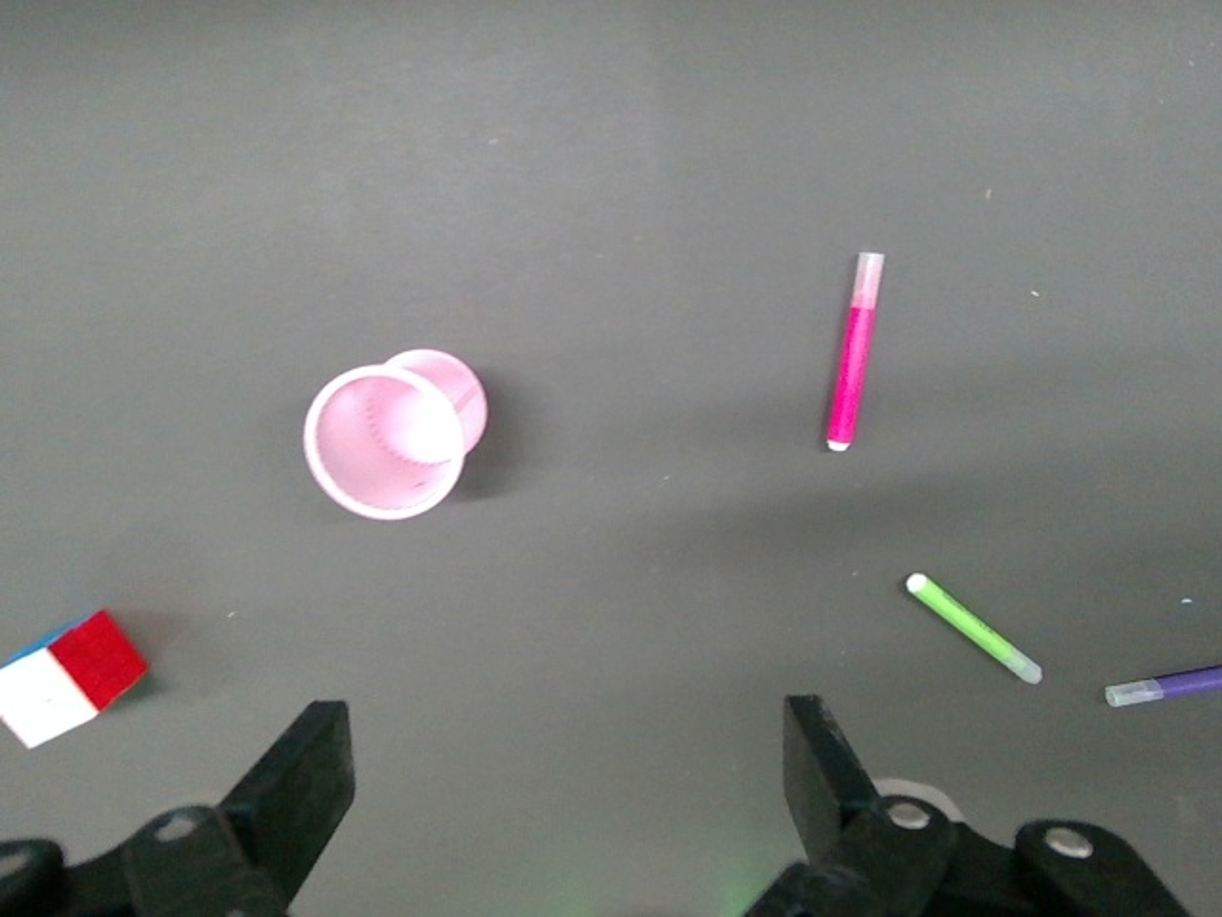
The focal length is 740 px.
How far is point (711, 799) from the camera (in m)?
0.605
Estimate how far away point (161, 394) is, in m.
0.512
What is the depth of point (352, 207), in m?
0.478
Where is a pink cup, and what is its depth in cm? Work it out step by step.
Position in the image: (392, 428)
Edges: (311, 465), (485, 409)
Size in pixels = √((485 − 311)² + (465 − 409)²) = 183 px
Physical size ≈ 11.9 cm
Depth = focal length × physical size / size in pixels = 740 × 11.9 / 183 = 48.1 cm
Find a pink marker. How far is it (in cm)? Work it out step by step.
Position in the image: (854, 354)
Edges: (838, 449), (873, 253)
Size in pixels = √((873 − 838)² + (449 − 253)²) = 199 px
Physical size ≈ 13.1 cm
Depth = focal length × physical size / size in pixels = 740 × 13.1 / 199 = 48.7 cm
